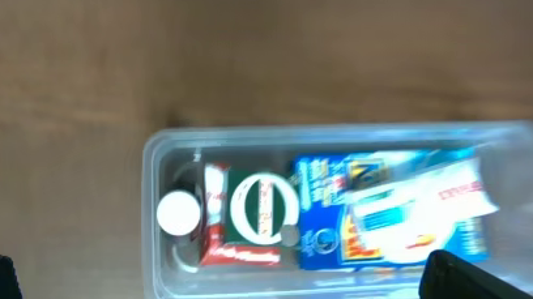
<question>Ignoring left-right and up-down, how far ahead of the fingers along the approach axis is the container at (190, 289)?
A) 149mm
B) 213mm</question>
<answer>B</answer>
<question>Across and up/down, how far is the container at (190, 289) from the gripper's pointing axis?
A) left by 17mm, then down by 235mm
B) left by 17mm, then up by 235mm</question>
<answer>A</answer>
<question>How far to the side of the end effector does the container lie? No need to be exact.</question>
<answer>Left by 17mm.</answer>
